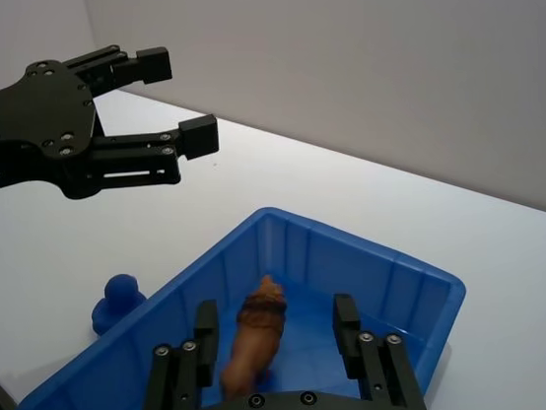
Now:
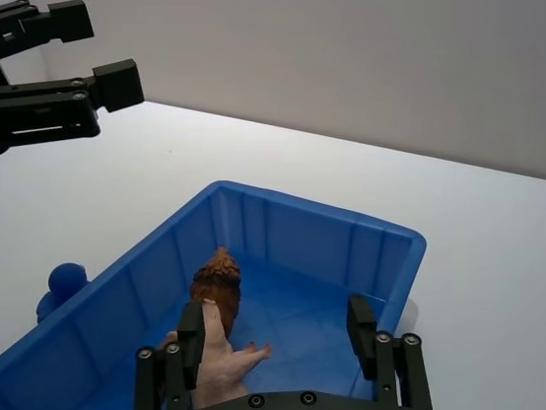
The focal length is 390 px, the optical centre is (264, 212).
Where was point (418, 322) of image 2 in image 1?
[451, 362]
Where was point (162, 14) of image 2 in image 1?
[214, 31]
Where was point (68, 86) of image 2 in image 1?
[158, 139]
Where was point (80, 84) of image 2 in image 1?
[168, 138]
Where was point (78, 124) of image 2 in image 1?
[162, 171]
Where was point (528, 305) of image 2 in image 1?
out of view
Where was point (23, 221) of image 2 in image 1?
[76, 225]
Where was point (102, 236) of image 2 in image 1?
[149, 246]
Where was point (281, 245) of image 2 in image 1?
[320, 274]
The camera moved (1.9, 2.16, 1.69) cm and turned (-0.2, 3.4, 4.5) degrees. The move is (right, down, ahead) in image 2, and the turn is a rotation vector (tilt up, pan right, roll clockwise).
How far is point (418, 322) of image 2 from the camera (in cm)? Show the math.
Same point in image 1: (451, 362)
Lens distortion: small
Without the rotation = (451, 362) rotated by (0.2, -3.4, -4.5) degrees = (434, 343)
Shift in y = 343 - 322 = 21 px
Pixels from centre = 343 - 212 = 131 px
Depth = (focal length * move down - pixels from centre * move ahead) / shift = (390 * 2.16 - 131 * 1.69) / 21 = (842.4 - 221.39) / 21 = 621.01 / 21 = 29.6 cm
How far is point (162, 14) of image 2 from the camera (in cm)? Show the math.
Same point in image 1: (214, 31)
Lens distortion: small
Without the rotation = (214, 31) rotated by (0.2, -3.4, -4.5) degrees = (176, 33)
Shift in y = 33 - 14 = 19 px
Pixels from centre = 33 - 212 = -179 px
Depth = (focal length * move down - pixels from centre * move ahead) / shift = (390 * 2.16 - (-179) * 1.69) / 19 = (842.4 - (-302.51)) / 19 = 1144.91 / 19 = 60.3 cm
